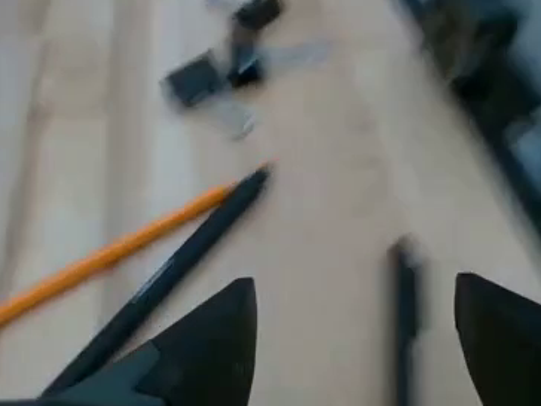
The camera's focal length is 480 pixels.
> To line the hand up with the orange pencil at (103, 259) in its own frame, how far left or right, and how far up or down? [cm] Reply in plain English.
The in-plane displacement from the gripper axis to the orange pencil at (103, 259) amounts to 10.0 centimeters to the left and 3.9 centimeters down.
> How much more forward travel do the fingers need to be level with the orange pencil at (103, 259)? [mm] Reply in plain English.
Measured along the approach axis, the fingertips are short of the orange pencil at (103, 259) by 94 millimeters.
